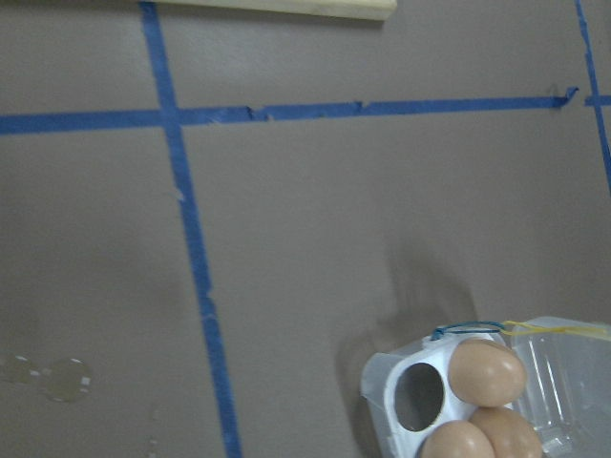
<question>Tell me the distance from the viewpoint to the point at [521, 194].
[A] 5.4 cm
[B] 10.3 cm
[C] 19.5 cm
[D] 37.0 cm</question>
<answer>[D]</answer>
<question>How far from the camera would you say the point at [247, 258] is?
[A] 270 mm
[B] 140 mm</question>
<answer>[A]</answer>
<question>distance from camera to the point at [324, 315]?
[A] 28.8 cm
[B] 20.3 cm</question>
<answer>[A]</answer>
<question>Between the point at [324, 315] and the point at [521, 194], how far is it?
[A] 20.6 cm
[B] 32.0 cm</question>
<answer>[A]</answer>
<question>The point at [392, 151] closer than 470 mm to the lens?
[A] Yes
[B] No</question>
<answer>[A]</answer>
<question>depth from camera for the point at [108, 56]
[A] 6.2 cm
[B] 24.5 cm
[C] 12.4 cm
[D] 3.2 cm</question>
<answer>[B]</answer>
